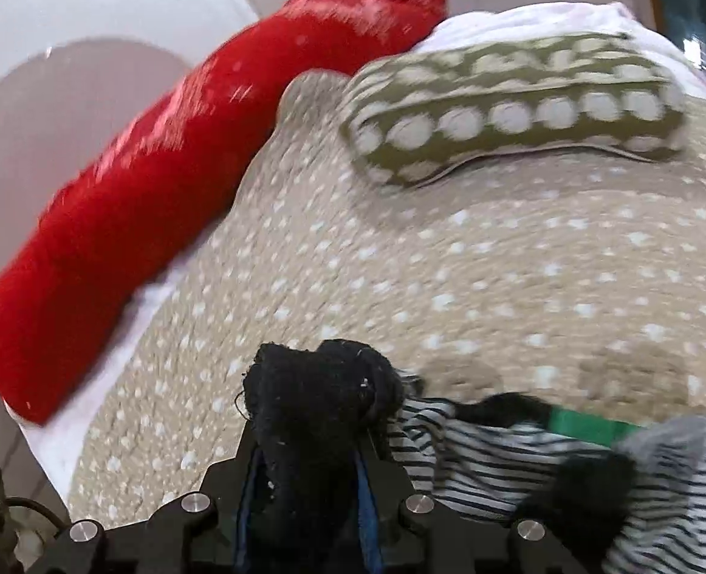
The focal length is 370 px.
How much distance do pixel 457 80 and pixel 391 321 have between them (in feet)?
0.854

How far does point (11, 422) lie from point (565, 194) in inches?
49.35

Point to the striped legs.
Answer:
[676,514]

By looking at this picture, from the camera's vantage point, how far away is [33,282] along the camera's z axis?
13.38 inches

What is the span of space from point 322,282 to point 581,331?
0.747 ft

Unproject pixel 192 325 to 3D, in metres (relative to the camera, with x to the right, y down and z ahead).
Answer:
(-0.170, 0.039, 0.369)

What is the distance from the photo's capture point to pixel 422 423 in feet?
0.640

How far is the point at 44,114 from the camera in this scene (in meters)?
0.948

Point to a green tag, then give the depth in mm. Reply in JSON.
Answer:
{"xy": [589, 423], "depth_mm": 167}

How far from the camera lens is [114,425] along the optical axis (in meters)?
0.309

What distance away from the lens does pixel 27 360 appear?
1.076 feet

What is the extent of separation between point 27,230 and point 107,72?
76.1 cm

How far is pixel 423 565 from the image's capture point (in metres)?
0.057

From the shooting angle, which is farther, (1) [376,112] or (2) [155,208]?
(2) [155,208]

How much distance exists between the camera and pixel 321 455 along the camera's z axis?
87 mm

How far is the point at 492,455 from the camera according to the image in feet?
0.569

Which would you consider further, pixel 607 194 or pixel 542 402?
pixel 607 194

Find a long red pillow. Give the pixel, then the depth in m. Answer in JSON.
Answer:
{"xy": [164, 182], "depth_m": 0.445}

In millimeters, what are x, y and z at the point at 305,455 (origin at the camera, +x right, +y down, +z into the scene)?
(-11, 41, 85)

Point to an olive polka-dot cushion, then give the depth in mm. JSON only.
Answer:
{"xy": [516, 104], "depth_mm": 304}

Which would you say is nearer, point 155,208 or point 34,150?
point 155,208
